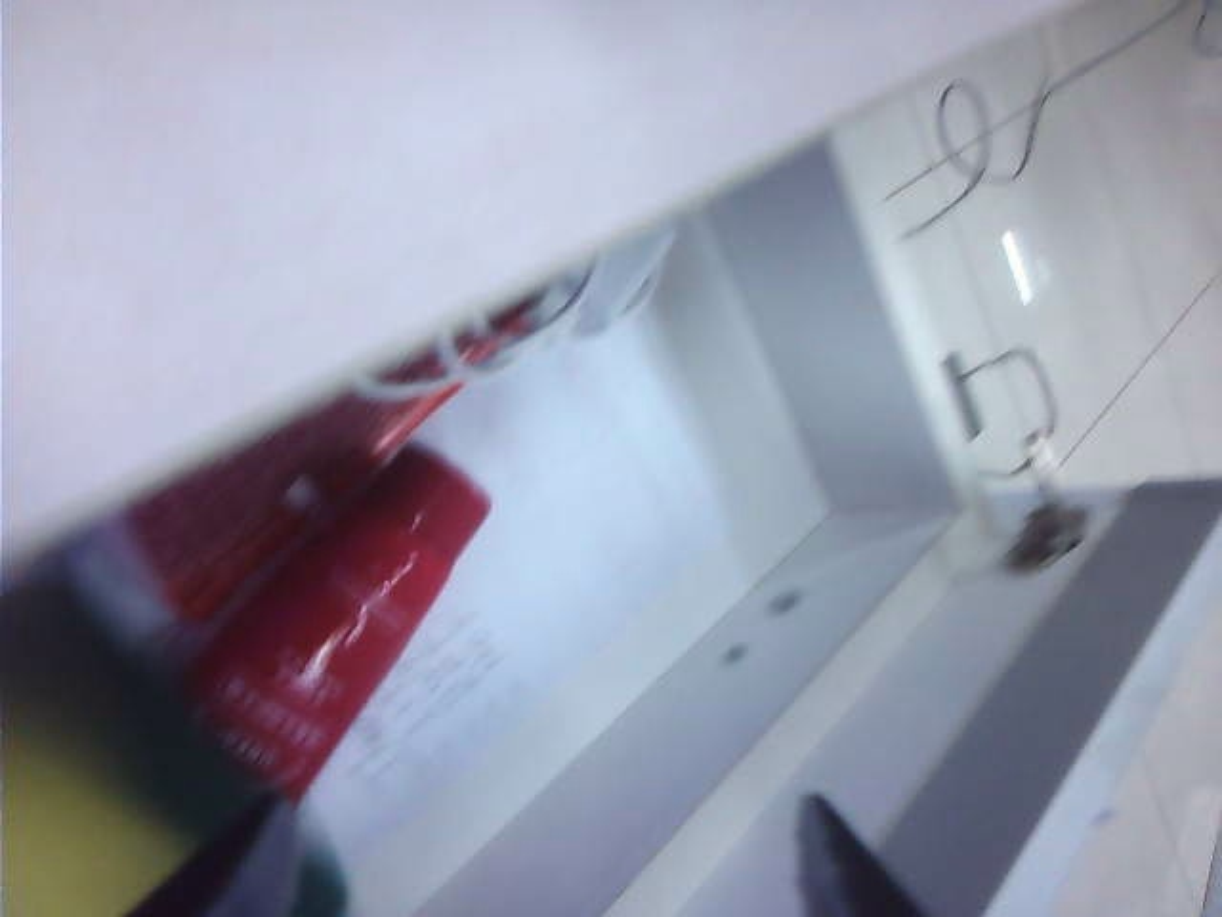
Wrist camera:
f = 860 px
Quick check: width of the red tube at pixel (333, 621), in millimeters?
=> 39 mm
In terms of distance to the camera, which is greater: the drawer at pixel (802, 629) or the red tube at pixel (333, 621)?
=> The drawer
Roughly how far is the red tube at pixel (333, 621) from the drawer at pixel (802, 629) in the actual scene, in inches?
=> 6.6 in
